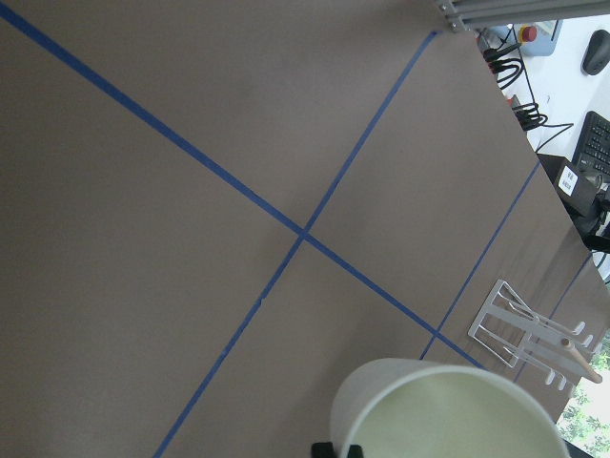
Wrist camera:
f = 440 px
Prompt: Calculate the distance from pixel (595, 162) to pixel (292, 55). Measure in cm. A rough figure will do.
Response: 105 cm

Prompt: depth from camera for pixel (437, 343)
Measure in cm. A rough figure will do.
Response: 84 cm

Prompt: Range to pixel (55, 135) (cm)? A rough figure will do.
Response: 40 cm

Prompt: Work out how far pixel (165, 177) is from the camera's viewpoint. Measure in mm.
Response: 465 mm

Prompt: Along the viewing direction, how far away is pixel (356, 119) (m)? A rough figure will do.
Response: 0.59 m

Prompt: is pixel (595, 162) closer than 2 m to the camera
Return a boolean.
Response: true

